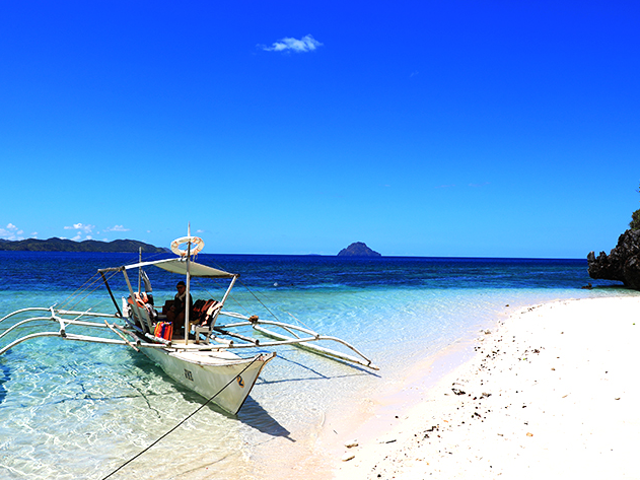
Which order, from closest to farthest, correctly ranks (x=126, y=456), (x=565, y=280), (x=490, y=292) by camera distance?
(x=126, y=456)
(x=490, y=292)
(x=565, y=280)

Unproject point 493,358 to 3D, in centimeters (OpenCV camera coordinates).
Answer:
(445, 309, 1144)

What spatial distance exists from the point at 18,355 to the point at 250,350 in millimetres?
6744

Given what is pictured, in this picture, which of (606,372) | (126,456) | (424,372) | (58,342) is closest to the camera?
(126,456)

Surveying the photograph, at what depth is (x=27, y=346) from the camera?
41.6 feet

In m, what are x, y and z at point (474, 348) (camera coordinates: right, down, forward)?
(4.63, 3.31, 13.36)

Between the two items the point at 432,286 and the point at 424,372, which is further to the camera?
the point at 432,286

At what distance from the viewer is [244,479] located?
19.1 ft

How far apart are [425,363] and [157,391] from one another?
6918 millimetres

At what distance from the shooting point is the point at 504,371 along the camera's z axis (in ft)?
31.9

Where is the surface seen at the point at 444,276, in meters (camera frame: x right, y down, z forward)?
(15.64, 4.71, 55.47)

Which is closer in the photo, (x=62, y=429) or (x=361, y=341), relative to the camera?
(x=62, y=429)

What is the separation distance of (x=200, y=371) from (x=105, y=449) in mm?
2153

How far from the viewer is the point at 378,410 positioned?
8.44 metres

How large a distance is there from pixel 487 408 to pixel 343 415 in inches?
100

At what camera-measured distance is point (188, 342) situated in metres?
9.65

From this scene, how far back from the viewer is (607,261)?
41.6 metres

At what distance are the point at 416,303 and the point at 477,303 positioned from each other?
11.5 ft

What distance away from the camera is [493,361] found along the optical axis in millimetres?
11065

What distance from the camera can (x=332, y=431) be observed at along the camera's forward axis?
24.4 ft

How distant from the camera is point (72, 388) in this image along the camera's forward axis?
9.14 meters

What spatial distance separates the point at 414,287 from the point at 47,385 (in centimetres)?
3096

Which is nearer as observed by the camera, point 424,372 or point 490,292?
point 424,372
